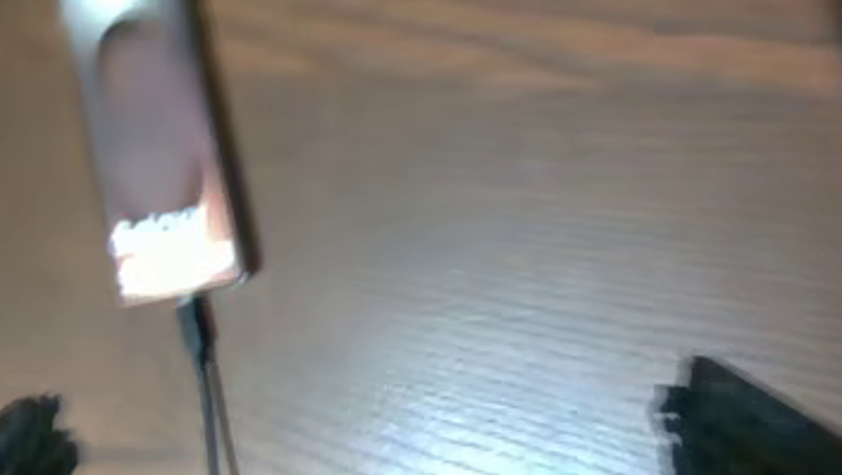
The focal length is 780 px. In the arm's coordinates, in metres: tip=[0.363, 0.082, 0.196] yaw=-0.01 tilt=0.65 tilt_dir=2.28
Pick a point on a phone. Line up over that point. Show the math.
Phone: at (182, 244)
Where the gripper would land: (597, 282)
Gap right in the picture ~ -0.184 m
Gap up in the picture ~ 0.008 m
Picture right, in the arm's axes = (cos(yaw), sin(yaw)) = (cos(-0.01), sin(-0.01)) = (1.000, -0.010)
Picture up, in the arm's axes = (-sin(yaw), cos(yaw)) = (0.010, 1.000)
Move = gap right * picture right + gap up * picture up = -0.184 * (1.000, -0.010) + 0.008 * (0.010, 1.000) = (-0.184, 0.010) m
Goal = tip + move = (0.363, 0.082) + (-0.184, 0.010) = (0.179, 0.092) m
Length of the move = sqrt((-0.184)**2 + 0.010**2) = 0.184 m
Already lined up (within 0.02 m)? 0.184 >= 0.02, so no
